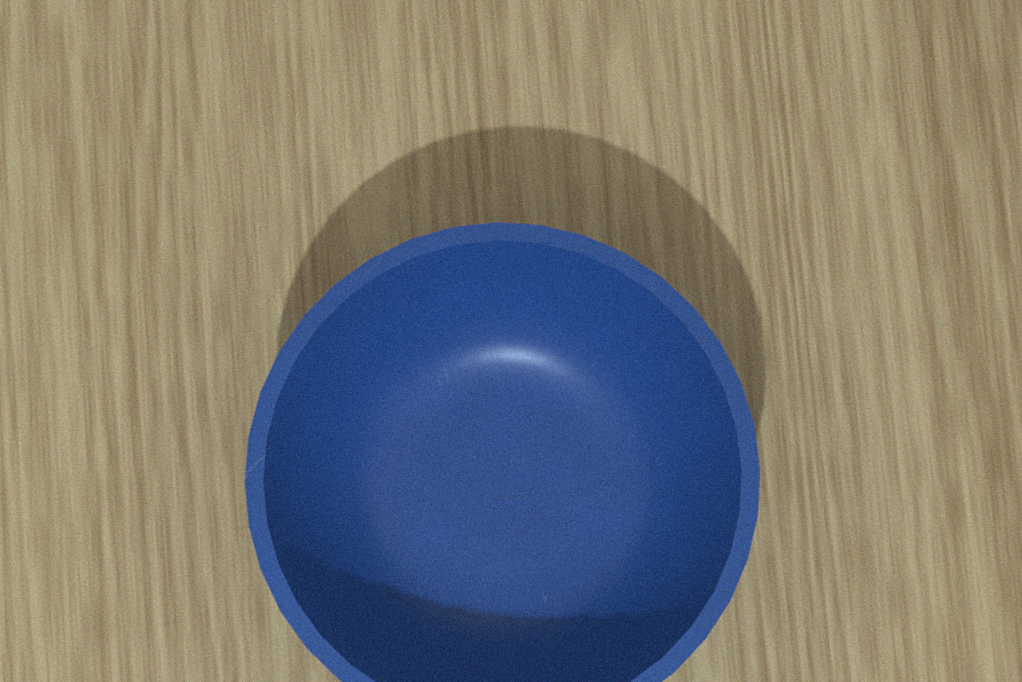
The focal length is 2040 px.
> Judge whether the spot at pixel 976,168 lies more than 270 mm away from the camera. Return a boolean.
true
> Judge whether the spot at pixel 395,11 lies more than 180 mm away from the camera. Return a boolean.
true
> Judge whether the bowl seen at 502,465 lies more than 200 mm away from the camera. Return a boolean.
true
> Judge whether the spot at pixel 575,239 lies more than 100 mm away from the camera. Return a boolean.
true
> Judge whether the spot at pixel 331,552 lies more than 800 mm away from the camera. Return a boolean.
false
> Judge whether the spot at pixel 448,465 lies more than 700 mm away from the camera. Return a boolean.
false
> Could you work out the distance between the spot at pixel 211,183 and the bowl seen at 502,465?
Approximately 73 mm.
